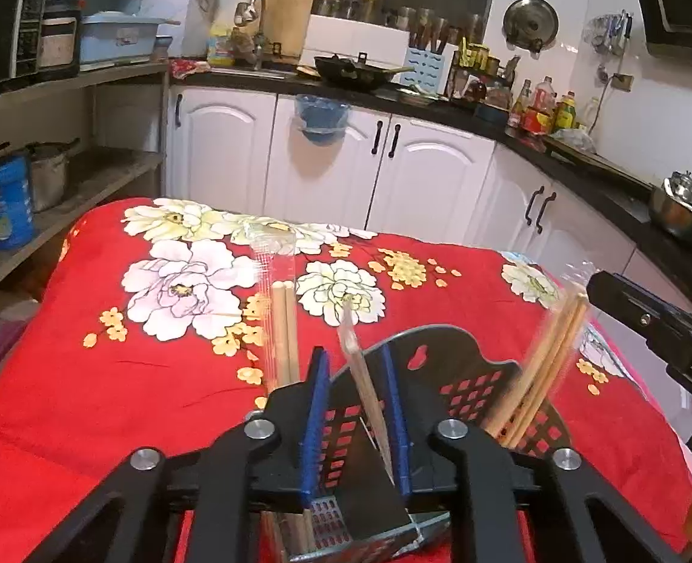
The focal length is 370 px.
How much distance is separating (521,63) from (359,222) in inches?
46.89

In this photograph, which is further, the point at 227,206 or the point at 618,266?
the point at 227,206

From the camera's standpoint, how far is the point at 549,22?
1318mm

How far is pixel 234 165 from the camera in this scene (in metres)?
1.331

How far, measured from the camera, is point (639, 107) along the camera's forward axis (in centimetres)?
104.5

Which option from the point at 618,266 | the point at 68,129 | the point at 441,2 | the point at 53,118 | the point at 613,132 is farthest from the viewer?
the point at 441,2

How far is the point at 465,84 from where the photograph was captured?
152.1 cm

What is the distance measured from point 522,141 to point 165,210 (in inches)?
43.24

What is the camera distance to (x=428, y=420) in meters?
0.081

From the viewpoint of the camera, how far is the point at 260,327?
37.4 cm

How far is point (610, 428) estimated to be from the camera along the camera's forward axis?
31.7 cm

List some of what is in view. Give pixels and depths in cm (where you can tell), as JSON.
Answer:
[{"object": "black utensil caddy", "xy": [430, 387]}, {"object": "red floral cloth", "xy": [109, 400], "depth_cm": 26.2}, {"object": "wrapped chopstick pack", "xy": [365, 369], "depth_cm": 17.0}]

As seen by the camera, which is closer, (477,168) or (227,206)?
(477,168)

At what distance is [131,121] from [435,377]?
1498mm

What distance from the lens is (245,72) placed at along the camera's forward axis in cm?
123.1

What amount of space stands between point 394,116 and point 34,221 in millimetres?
1181

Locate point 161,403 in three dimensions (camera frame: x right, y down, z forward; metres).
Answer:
(-0.156, 0.104, 0.277)

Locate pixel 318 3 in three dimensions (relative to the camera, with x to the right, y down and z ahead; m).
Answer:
(-0.140, -1.349, 1.457)
